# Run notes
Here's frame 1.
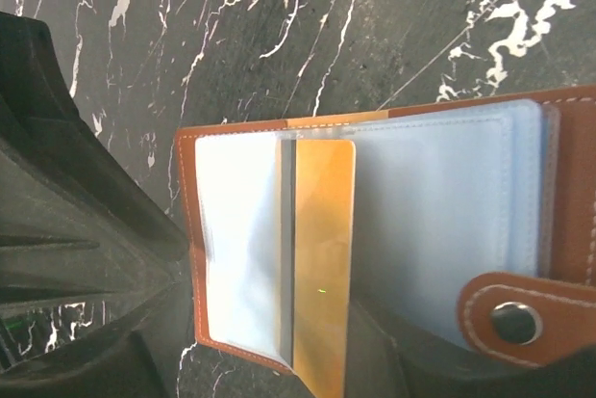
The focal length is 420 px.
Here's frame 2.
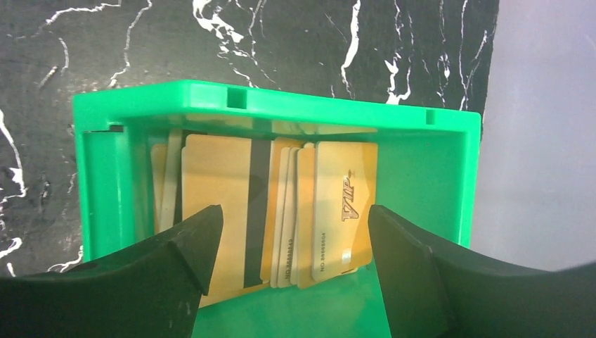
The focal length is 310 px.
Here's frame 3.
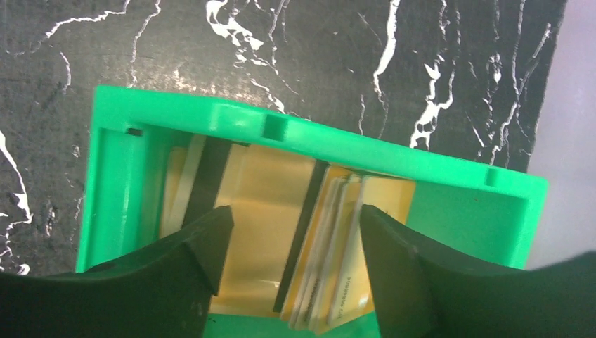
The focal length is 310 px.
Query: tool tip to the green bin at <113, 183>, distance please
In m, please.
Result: around 0.075 m
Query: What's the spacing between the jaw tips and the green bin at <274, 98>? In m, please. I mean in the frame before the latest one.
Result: around 0.063 m
